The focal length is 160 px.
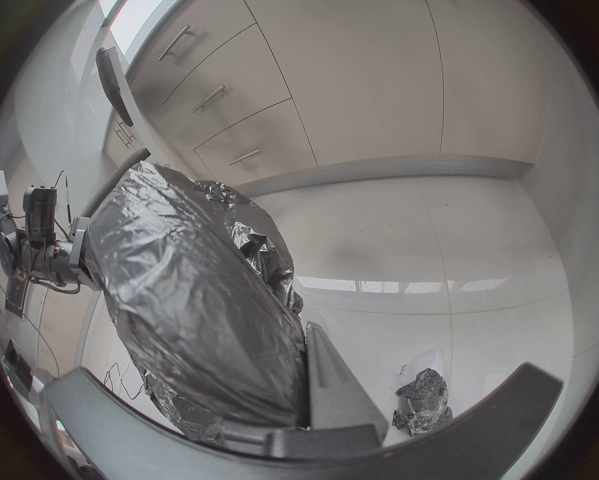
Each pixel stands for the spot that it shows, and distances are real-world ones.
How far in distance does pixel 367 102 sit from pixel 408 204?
29.9 centimetres

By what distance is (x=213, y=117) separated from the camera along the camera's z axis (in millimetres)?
404

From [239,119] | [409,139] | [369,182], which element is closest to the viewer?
[409,139]

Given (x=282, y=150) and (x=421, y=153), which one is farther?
(x=282, y=150)

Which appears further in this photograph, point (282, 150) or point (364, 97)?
point (282, 150)

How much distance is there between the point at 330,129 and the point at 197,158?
539mm

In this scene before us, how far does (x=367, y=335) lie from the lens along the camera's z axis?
275 mm

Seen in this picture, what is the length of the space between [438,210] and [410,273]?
0.725ft

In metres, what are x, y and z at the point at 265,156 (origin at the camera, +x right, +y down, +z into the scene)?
(-0.114, -0.280, 0.503)

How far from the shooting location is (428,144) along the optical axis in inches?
12.86

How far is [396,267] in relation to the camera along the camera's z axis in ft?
1.088

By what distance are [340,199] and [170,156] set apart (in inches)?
30.74

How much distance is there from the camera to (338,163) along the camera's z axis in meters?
0.467

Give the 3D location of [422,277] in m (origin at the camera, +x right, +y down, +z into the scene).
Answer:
(0.267, 0.082, 0.294)

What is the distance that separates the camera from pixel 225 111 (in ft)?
1.262

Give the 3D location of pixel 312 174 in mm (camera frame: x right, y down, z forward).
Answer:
(47, -245, 583)

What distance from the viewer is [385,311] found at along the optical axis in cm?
28.9

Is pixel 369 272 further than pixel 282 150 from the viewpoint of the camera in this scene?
No

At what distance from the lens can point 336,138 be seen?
1.316 feet

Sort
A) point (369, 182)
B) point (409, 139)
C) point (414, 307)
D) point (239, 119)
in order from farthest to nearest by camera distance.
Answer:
point (369, 182)
point (239, 119)
point (409, 139)
point (414, 307)

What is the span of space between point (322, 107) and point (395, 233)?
14.77 inches

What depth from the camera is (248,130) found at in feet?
1.416

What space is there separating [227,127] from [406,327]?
71.3 centimetres
